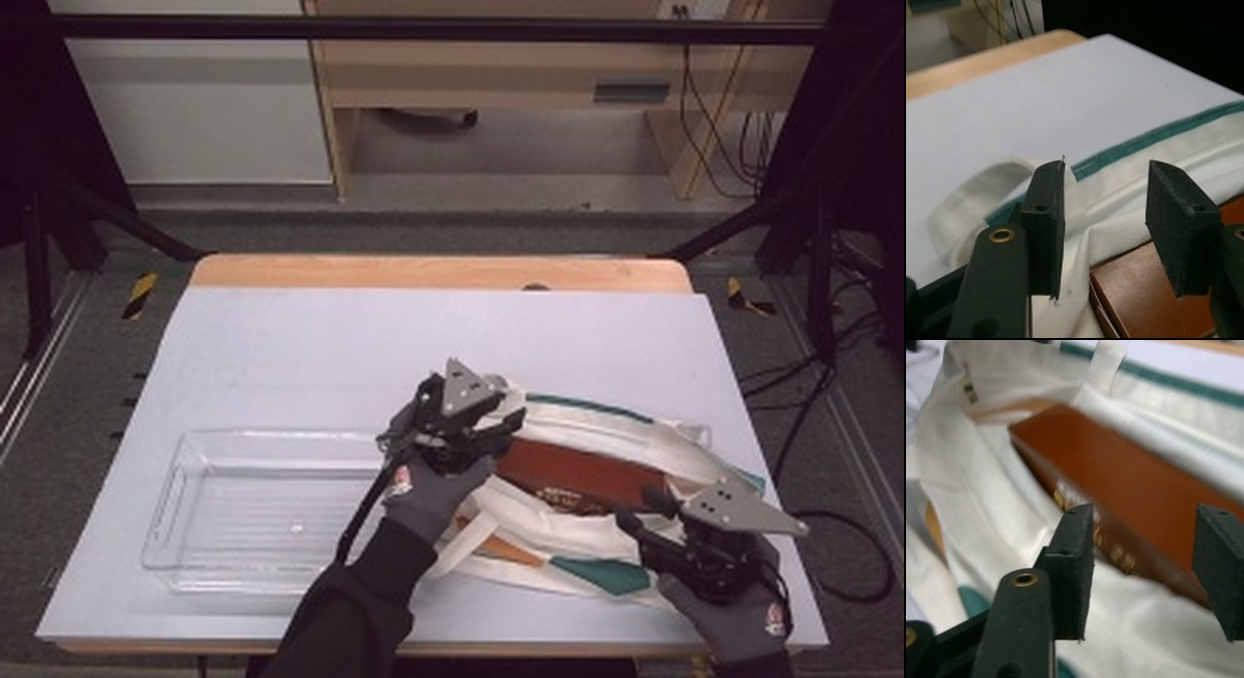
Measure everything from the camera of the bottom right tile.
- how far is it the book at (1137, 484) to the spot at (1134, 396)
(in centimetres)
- Somewhere around 9.1 cm.
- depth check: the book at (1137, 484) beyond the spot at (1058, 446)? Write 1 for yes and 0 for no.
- 0
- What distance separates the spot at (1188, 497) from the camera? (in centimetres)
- Its depth is about 15.0 cm.
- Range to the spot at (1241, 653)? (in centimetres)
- Maybe 10.6 cm.
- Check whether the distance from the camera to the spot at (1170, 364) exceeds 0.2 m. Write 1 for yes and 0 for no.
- 1
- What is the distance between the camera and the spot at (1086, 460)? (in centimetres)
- The spot at (1086, 460) sits about 18.0 cm away.
